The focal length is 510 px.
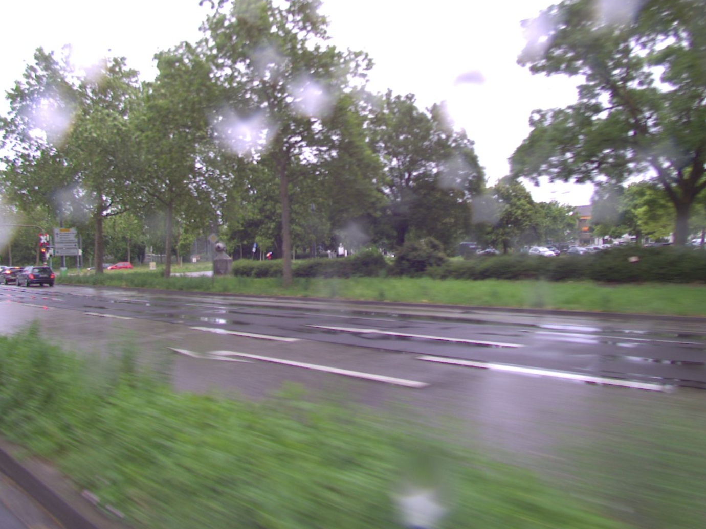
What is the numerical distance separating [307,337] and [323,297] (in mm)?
9413

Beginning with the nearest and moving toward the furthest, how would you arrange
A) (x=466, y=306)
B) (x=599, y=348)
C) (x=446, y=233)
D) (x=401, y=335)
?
(x=599, y=348) < (x=401, y=335) < (x=466, y=306) < (x=446, y=233)

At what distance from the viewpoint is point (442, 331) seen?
1016cm

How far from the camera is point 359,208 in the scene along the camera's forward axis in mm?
26845

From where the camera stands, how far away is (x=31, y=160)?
36625 mm

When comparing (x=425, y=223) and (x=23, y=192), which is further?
(x=23, y=192)

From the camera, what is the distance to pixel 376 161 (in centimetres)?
2042

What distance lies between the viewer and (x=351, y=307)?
18.3 meters

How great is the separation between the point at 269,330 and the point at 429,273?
703 inches

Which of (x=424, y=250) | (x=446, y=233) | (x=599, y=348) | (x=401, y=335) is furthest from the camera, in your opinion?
(x=446, y=233)

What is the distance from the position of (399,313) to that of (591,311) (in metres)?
4.88

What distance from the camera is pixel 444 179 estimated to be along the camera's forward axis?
99.0ft

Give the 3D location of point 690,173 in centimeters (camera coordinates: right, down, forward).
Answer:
(1682, -445, 2600)

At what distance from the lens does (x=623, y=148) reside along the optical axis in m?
24.6

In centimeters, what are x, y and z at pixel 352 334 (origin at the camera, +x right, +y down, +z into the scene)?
(-2, 135, 1010)

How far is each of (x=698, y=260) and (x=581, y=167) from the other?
18.5 ft

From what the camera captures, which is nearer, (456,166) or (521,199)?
(456,166)

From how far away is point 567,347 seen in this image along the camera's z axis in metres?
8.26

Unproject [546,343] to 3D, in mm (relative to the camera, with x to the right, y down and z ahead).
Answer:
(3210, 1270, 8589)

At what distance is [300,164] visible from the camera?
92.5ft

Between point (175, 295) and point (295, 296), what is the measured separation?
8.94m

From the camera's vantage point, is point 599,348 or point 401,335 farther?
point 401,335

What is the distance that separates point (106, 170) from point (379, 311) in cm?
1966
